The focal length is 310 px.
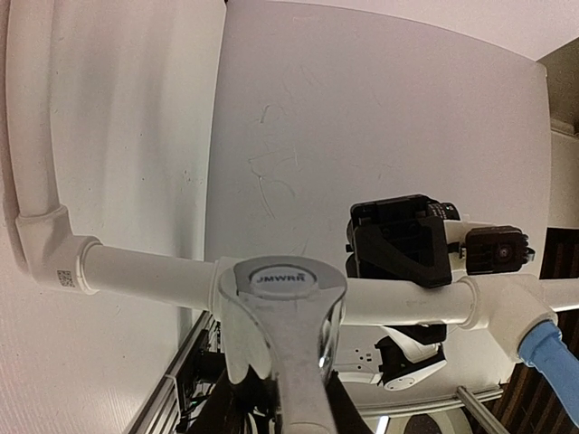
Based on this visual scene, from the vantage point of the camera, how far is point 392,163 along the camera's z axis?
0.667 meters

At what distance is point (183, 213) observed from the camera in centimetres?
47.8

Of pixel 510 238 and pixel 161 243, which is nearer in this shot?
pixel 510 238

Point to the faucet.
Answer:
(285, 299)

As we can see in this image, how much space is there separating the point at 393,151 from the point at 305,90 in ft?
0.793

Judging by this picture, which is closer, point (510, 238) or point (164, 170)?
point (510, 238)

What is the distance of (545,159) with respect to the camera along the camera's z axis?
67.4 cm

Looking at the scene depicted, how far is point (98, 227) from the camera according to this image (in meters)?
0.230

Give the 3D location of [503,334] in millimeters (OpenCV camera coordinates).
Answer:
(127, 70, 135)

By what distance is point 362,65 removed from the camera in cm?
65.0

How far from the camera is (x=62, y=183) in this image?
7.01 inches

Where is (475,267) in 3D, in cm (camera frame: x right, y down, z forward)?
(15.2, 4.4, 20.7)

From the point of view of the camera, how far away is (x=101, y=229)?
0.236 metres

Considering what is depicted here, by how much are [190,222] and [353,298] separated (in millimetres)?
427

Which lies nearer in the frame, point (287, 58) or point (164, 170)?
point (164, 170)

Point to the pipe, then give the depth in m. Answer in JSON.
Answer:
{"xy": [146, 272], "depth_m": 0.140}

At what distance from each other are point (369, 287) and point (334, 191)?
20.99 inches

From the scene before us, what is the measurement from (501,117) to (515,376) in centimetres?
216.7

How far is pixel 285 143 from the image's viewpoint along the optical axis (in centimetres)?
66.0
